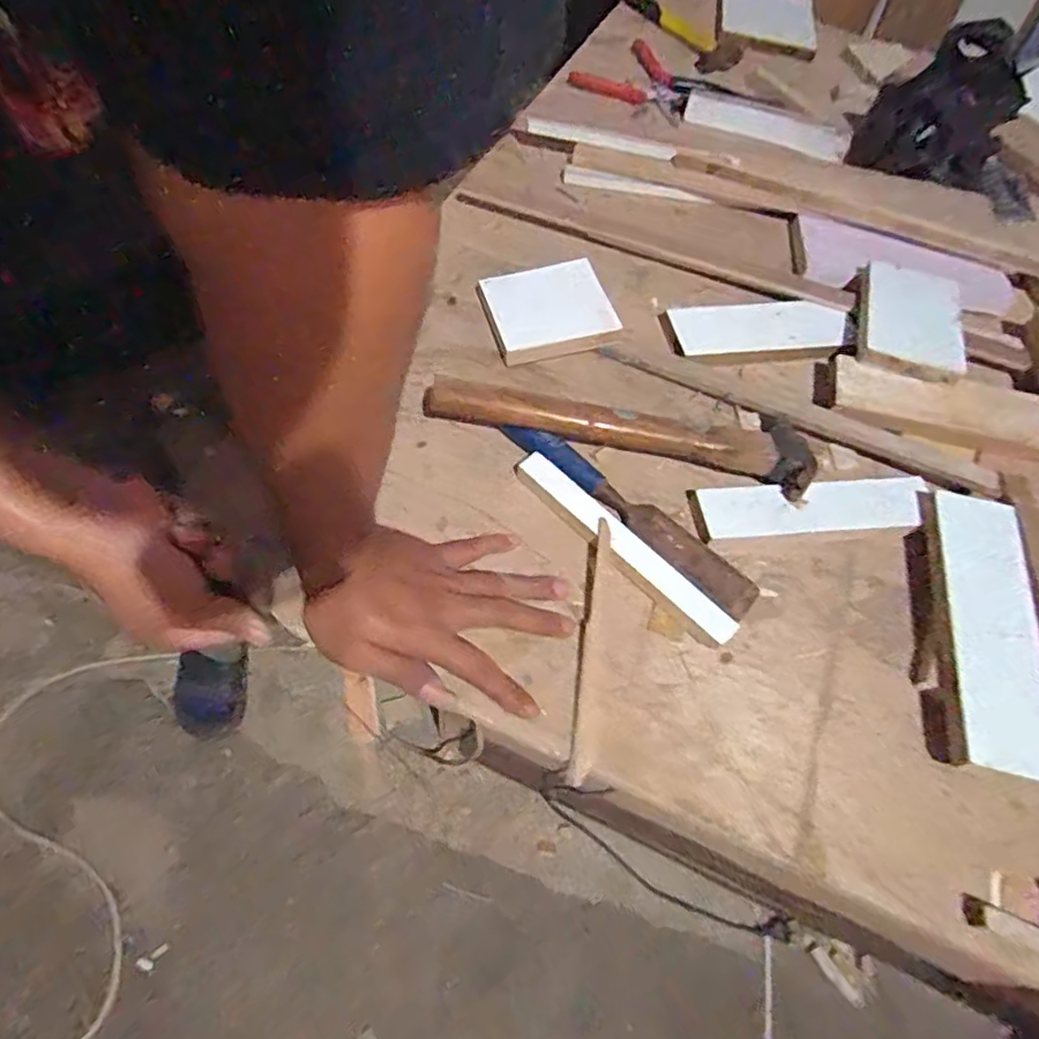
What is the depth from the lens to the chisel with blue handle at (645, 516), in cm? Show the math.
Edge pixels: (515, 426), (748, 611)
True size parallel to the image plane ≈ 23.8 cm
Apparent size = √((748 - 515)² + (611 - 426)²) = 298 px
Focal length ≈ 650 px
Depth = focal length · true size / apparent size = 650 · 23.8 / 298 = 51.9 cm
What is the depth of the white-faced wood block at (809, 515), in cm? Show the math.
Edge pixels: (694, 517), (919, 501)
True size parallel to the image plane ≈ 18.1 cm
Apparent size = √((919 - 694)² + (517 - 501)²) = 226 px
Depth = focal length · true size / apparent size = 650 · 18.1 / 226 = 52.1 cm
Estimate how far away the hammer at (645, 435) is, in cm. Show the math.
Edge pixels: (435, 378), (818, 468)
True size parallel to the image plane ≈ 33.4 cm
Apparent size = √((818 - 435)² + (468 - 378)²) = 393 px
Depth = focal length · true size / apparent size = 650 · 33.4 / 393 = 55.2 cm
